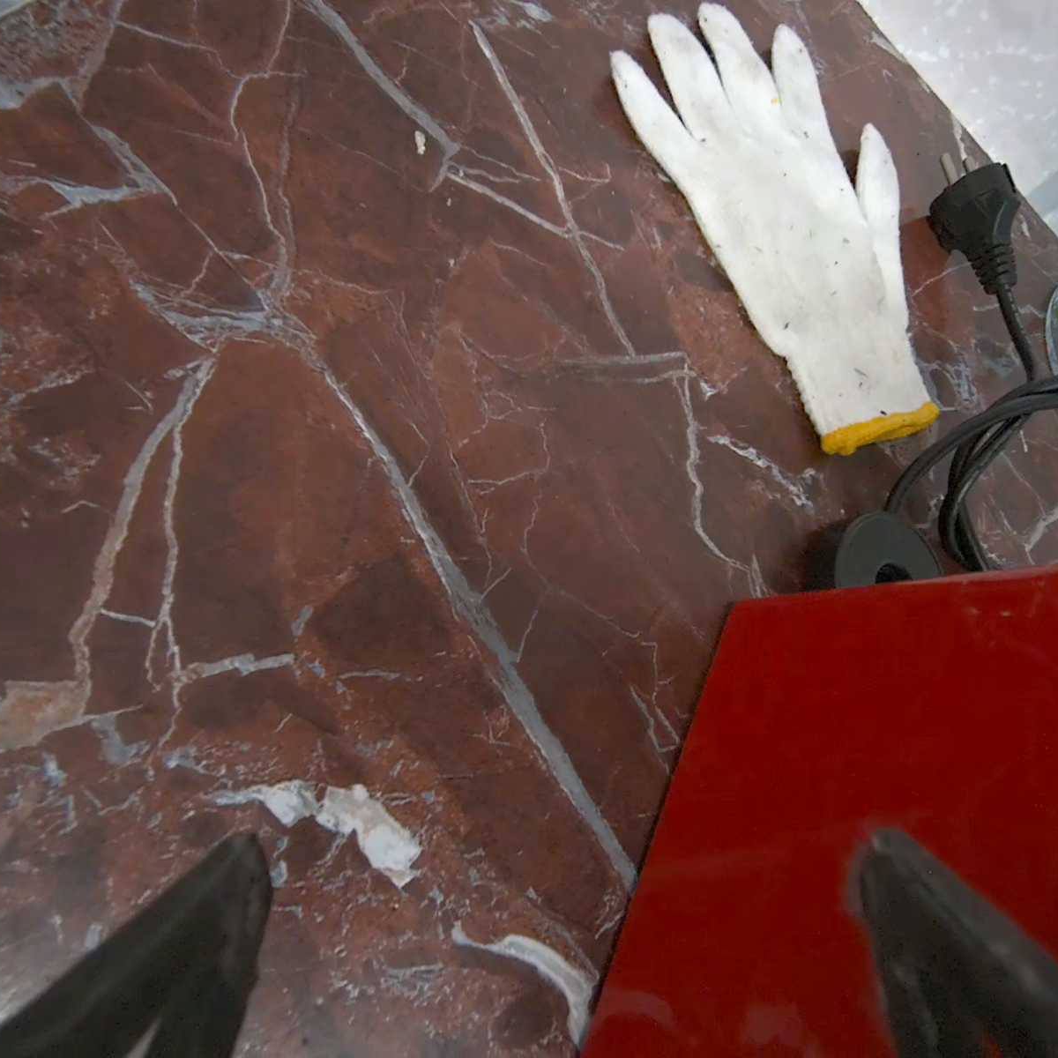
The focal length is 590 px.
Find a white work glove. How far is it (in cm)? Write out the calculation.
Pixel: (804, 240)
Endpoints: (713, 59), (930, 422)
Span in pixels = √((930 - 713)² + (422 - 59)²) = 423 px
Actual span ≈ 19.1 cm
Depth = focal length × actual span / span in pixels = 590 × 19.1 / 423 = 26.6 cm
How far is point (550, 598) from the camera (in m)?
0.197
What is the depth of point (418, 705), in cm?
17.4
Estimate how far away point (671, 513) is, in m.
0.222
